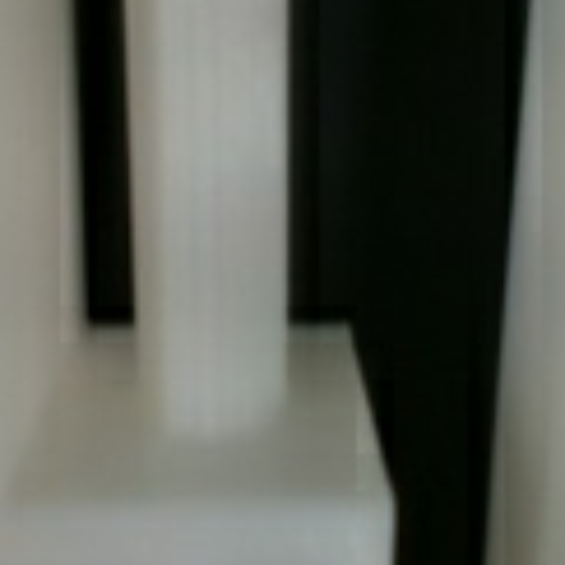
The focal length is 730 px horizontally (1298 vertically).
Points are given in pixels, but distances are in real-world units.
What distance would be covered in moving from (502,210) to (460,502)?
0.021 metres

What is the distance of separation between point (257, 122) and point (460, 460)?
0.152ft

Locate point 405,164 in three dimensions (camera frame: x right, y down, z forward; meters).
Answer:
(0.014, -0.008, 0.084)

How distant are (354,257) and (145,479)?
0.029 m

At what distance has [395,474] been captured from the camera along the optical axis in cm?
8.8

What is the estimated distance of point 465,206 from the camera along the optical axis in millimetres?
86

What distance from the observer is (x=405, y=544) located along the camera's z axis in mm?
90

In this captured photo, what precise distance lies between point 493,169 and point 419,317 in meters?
0.013

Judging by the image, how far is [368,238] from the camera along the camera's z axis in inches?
3.12

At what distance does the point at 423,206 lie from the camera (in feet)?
0.279

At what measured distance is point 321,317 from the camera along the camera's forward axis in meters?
0.073

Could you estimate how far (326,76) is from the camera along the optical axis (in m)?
0.080

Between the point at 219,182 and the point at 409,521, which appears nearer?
the point at 219,182

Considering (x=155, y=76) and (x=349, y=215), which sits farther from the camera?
(x=349, y=215)

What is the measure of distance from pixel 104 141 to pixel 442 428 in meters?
0.045

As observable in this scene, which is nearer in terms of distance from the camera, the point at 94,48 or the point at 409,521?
the point at 94,48

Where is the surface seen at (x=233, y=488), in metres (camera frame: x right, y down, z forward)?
(-0.004, 0.009, 0.057)

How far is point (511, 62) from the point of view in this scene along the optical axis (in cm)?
8.4

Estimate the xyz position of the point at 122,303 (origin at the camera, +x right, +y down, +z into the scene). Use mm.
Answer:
(-15, 1, 70)

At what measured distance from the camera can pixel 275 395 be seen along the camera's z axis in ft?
0.200
